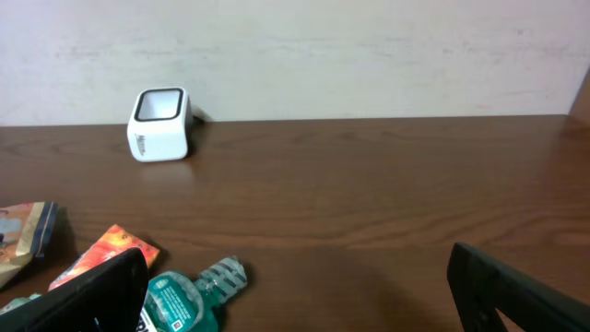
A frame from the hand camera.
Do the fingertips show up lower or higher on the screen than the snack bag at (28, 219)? lower
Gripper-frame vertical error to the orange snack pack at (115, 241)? down 107 mm
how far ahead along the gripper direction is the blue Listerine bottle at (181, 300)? around 89 mm
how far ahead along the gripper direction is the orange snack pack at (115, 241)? around 146 mm
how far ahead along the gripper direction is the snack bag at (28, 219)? around 182 mm
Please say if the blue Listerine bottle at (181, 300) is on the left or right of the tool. left
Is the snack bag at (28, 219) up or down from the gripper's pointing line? down
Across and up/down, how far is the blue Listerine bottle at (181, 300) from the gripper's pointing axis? left 84 mm, down 114 mm
